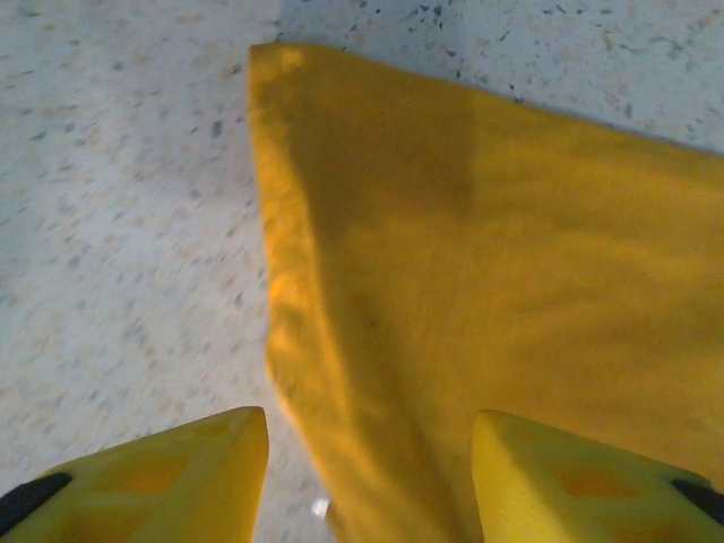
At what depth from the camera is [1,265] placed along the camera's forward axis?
155mm

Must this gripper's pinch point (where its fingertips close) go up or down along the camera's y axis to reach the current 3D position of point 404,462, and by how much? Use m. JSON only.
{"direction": "down", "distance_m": 0.031}

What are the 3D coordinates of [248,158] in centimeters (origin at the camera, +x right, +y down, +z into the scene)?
(-3.7, -3.6, 14.3)

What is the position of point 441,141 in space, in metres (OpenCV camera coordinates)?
(0.025, -0.040, 0.137)

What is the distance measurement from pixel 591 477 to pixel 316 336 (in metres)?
0.091

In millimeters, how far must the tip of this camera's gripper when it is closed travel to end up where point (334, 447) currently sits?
66

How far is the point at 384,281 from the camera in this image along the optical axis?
0.142 meters

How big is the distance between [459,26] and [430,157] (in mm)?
40

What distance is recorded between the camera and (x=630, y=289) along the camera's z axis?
137 millimetres

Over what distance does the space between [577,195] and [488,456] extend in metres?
0.090

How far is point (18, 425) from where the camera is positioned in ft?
0.537

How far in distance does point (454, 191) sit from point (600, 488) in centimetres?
9.1

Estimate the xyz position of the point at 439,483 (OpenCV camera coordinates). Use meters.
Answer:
(0.027, 0.073, 0.151)

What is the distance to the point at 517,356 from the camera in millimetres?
142

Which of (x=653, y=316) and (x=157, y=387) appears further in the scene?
(x=157, y=387)

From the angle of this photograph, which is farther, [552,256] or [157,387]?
[157,387]

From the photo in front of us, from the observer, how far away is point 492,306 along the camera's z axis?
140mm

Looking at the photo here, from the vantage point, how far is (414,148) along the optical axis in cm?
13.7

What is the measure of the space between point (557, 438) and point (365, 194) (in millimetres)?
90

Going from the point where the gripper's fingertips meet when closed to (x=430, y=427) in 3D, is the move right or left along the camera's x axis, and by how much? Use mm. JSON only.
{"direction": "right", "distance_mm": 22}

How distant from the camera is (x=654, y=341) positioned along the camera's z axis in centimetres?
13.8

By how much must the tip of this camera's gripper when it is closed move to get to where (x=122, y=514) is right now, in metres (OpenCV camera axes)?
(-0.033, -0.002, -0.035)

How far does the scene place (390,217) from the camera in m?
0.140

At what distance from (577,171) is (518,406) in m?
0.077
